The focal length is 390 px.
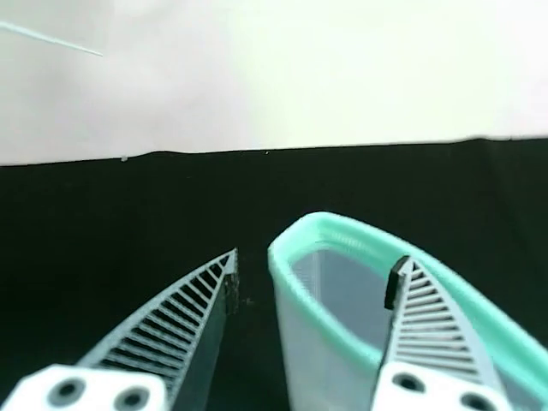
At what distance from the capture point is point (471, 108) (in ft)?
1.572

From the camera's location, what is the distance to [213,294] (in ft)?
0.369

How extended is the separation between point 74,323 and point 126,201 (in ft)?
0.412

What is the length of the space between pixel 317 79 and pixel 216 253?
0.752 feet

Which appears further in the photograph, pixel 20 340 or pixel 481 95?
pixel 481 95

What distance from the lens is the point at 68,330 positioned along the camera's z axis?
34.1 cm

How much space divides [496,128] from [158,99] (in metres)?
0.412

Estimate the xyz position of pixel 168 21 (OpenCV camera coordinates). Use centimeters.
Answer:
(-10.0, -18.4, 40.4)

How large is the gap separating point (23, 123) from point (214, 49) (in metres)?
0.233

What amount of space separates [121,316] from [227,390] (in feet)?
0.374

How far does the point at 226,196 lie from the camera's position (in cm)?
41.1

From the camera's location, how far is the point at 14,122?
1.451 feet

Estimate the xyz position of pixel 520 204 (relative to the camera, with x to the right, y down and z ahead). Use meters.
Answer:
(0.269, 0.004, 0.411)

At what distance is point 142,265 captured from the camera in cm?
37.1

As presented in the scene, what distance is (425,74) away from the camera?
457 millimetres

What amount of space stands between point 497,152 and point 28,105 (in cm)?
53.4

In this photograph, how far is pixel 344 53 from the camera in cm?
43.4

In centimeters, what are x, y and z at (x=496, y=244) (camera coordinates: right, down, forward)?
(22.9, 4.4, 38.8)

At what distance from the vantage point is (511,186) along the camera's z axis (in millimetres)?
422

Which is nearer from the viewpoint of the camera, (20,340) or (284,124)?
(20,340)
